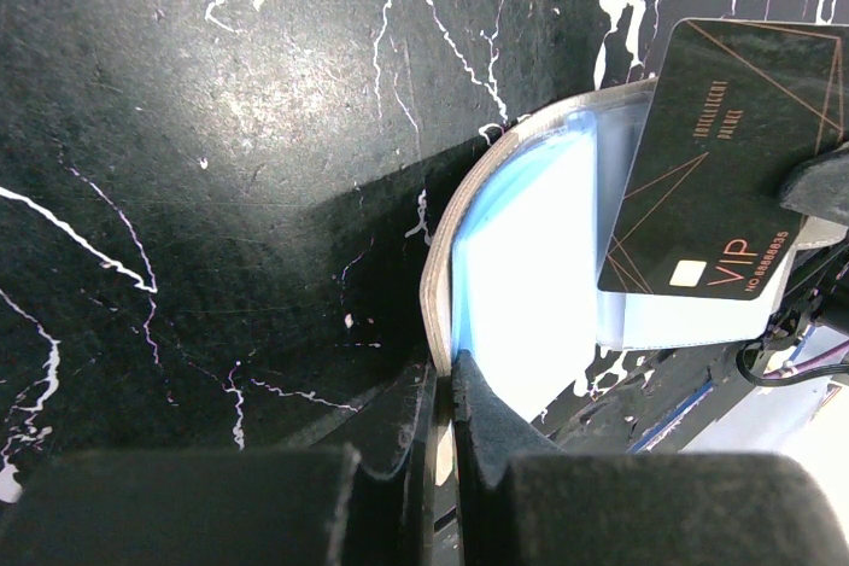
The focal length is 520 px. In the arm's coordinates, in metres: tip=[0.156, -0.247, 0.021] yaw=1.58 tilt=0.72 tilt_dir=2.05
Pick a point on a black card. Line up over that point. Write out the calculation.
Black card: at (771, 89)
Going straight down, the gripper lands at: (425, 342)
Error right in the image ≈ 0.071 m
Error up in the image ≈ 0.070 m
Image right, in the arm's axes = (cos(yaw), sin(yaw)) = (cos(1.58), sin(1.58)) = (-0.009, 1.000)
Image up, in the arm's axes = (-sin(yaw), cos(yaw)) = (-1.000, -0.009)
Move = error right × image right + error up × image up = 0.071 × (-0.009, 1.000) + 0.070 × (-1.000, -0.009) = (-0.071, 0.070) m
Target = tip + move = (0.156, -0.247) + (-0.071, 0.070) = (0.085, -0.177) m
Length of the move = √((-0.071)² + 0.070²) = 0.100 m
Lined up to begin with (within 0.02 m)? 0.100 ≥ 0.02, so no
